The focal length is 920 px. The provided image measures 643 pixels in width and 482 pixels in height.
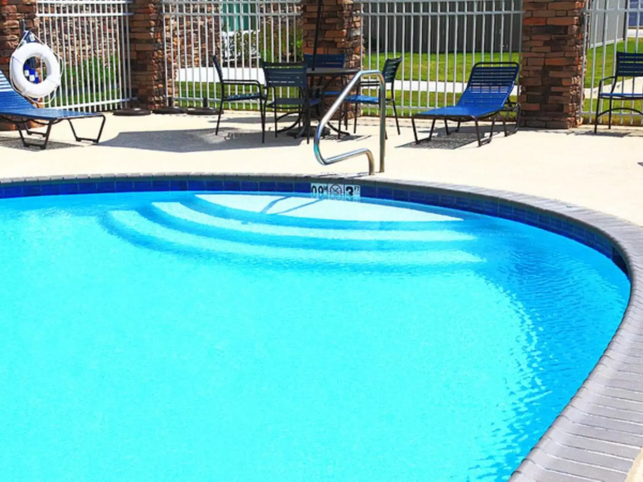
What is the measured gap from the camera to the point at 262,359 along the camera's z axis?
4629 millimetres

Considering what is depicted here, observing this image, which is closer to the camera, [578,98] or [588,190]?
[588,190]

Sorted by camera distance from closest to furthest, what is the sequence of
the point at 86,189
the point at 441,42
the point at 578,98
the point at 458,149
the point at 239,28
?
the point at 86,189, the point at 458,149, the point at 578,98, the point at 239,28, the point at 441,42

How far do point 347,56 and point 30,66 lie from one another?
4.05 metres

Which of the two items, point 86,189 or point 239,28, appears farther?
point 239,28

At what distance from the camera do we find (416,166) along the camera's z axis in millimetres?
8436

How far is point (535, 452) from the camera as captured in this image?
9.14 feet

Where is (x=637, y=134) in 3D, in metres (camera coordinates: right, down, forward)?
(3.62, -1.22, 10.73)

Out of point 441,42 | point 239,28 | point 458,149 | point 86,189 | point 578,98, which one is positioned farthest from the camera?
point 441,42

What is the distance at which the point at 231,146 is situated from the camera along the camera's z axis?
986 centimetres

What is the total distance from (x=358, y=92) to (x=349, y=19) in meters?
1.20

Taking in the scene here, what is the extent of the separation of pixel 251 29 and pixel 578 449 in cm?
1963

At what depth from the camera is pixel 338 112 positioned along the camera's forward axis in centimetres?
1143

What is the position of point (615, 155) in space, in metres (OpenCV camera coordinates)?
(2.87, -0.83, 9.13)

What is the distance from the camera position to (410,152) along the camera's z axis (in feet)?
30.9

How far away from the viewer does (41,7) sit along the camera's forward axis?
12.1 m

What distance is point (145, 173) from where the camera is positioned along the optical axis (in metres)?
7.95

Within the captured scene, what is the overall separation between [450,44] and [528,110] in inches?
648

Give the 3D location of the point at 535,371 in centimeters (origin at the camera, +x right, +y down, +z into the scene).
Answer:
(99, 61, 432)

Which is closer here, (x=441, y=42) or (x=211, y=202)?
(x=211, y=202)

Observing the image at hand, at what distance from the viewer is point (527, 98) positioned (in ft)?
37.7

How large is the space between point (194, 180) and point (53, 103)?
5.76 metres

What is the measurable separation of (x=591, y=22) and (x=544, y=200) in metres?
5.91
